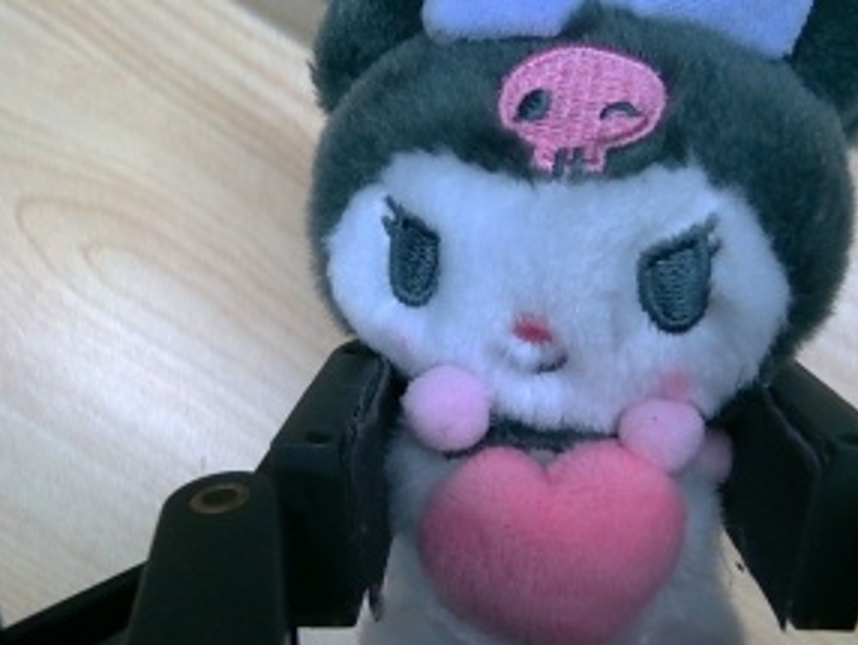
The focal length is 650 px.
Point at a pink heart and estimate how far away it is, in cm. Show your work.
Location: (550, 541)
Edges: (446, 483), (655, 588)
Apparent size = √((655 − 446)² + (588 − 483)²) = 234 px
True size ≈ 2.6 cm
Distance from the camera = focal length × true size / apparent size = 650 × 2.6 / 234 = 7.2 cm
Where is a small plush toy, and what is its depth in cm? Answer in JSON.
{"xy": [583, 196], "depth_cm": 6.7}
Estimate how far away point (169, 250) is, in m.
0.175
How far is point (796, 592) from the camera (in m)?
0.075
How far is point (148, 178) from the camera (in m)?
0.176
